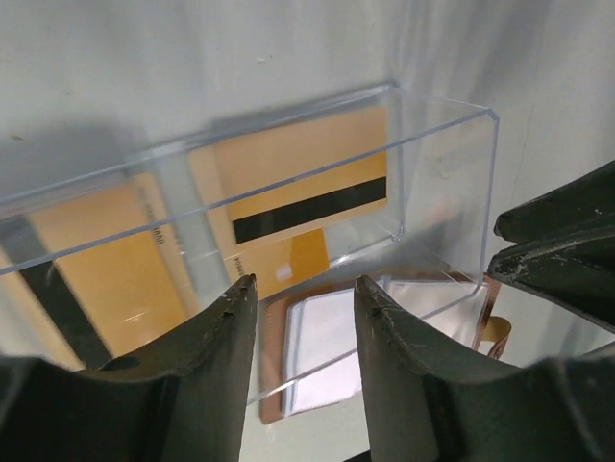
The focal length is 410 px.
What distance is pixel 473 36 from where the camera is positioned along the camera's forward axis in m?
0.214

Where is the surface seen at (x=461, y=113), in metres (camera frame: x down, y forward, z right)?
(-0.067, 0.234, 0.088)

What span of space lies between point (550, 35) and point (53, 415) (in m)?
0.289

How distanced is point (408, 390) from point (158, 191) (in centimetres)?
14.0

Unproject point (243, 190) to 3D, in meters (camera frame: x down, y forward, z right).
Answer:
(-0.019, 0.192, -0.030)

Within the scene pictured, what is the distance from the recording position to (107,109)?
156 mm

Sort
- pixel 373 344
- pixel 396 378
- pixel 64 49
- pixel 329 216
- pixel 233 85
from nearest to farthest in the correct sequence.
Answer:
pixel 396 378 → pixel 373 344 → pixel 64 49 → pixel 233 85 → pixel 329 216

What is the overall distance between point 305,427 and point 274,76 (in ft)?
0.795

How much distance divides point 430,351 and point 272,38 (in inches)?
5.64

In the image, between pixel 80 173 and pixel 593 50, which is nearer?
pixel 80 173

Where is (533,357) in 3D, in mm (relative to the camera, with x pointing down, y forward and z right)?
(128, 414, 228)

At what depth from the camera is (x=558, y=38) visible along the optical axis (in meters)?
0.240

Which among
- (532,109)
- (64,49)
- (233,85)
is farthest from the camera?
(532,109)

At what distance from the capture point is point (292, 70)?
0.181m

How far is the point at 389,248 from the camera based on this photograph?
0.256 m

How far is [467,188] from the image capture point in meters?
0.263

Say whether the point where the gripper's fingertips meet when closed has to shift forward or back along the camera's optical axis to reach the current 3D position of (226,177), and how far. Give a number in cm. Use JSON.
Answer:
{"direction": "forward", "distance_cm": 3.7}

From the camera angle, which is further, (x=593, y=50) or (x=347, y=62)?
(x=593, y=50)

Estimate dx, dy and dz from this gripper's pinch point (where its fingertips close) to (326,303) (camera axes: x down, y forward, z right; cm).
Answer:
(2.3, 9.2, 1.2)

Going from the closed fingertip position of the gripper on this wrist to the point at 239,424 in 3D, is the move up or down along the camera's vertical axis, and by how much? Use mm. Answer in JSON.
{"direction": "down", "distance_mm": 32}

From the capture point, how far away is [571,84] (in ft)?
0.860

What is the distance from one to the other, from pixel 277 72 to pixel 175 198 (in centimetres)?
7.0

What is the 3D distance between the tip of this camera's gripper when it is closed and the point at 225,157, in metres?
0.071

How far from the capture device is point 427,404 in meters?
0.055

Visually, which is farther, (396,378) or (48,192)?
(48,192)

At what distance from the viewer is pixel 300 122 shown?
0.191 metres

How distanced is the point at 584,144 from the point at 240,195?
0.845 feet
